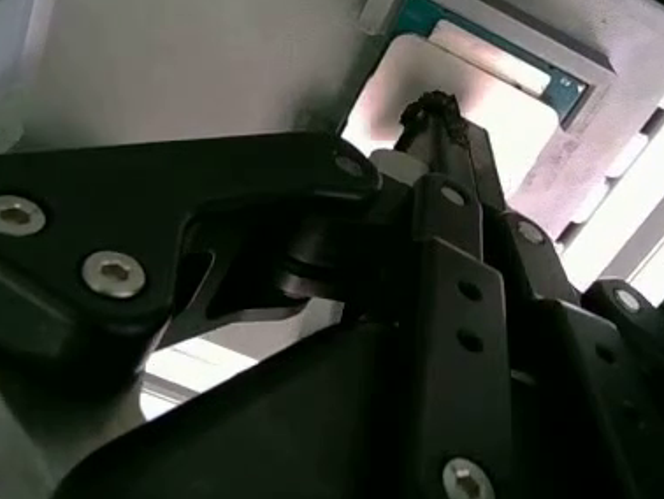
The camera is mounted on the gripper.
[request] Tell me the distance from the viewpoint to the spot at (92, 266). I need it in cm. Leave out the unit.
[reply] 7.8
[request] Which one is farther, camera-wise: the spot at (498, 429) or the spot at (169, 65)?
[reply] spot at (169, 65)
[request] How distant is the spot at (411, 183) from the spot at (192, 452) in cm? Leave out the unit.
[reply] 7.6
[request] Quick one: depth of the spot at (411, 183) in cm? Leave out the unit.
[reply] 13.1
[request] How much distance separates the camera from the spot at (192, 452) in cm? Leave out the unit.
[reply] 6.8
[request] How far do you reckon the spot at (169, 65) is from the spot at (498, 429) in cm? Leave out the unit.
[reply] 13.1
